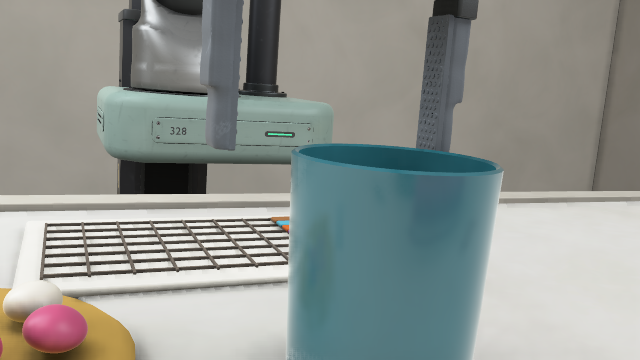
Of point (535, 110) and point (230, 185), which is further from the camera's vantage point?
point (535, 110)

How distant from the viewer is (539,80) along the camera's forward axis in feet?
9.224

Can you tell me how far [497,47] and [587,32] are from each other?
20.92 inches

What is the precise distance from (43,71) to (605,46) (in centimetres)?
250.7

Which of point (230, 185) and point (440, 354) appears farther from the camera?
point (230, 185)

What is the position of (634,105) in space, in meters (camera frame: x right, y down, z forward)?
(1.485, -0.352, 2.843)

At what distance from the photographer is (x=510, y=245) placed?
1.876 ft

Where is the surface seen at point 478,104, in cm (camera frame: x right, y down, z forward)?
(71.1, -33.9, 270.1)

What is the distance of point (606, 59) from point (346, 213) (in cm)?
312.1

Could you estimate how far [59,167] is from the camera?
206.7 centimetres

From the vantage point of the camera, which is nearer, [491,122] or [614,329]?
[614,329]

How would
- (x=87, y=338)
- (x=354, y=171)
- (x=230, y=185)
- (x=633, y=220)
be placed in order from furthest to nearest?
(x=230, y=185), (x=633, y=220), (x=87, y=338), (x=354, y=171)

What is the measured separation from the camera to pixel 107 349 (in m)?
0.270

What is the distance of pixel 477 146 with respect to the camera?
274.0 cm

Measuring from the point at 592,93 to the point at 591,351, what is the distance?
291.3cm

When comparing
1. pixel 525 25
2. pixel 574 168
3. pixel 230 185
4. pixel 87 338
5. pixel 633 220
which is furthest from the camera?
pixel 574 168

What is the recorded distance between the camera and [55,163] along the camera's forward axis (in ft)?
6.759

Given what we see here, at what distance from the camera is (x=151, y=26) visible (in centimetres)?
79.9

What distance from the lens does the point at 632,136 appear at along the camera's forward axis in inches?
112.29

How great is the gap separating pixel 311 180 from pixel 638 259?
443 mm

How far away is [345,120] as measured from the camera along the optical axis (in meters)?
2.458

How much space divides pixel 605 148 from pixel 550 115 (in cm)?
37.2

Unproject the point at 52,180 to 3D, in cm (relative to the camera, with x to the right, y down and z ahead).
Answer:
(-91.8, 0.2, 206.6)
